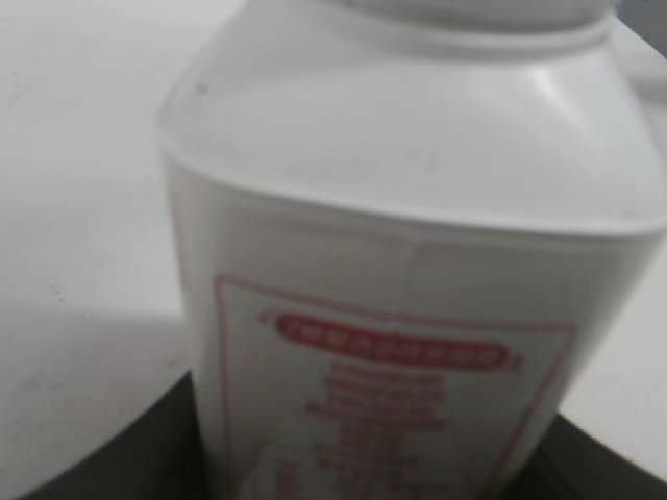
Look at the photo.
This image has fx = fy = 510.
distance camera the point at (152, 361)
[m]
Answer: 0.138 m from the camera.
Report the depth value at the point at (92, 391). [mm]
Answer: Looks like 129 mm.
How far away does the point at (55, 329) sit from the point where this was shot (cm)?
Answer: It's 14.2 cm away.
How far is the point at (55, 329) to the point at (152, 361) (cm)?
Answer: Approximately 2.9 cm.
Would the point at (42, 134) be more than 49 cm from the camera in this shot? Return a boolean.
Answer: False
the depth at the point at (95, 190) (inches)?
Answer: It's about 7.5 in away.
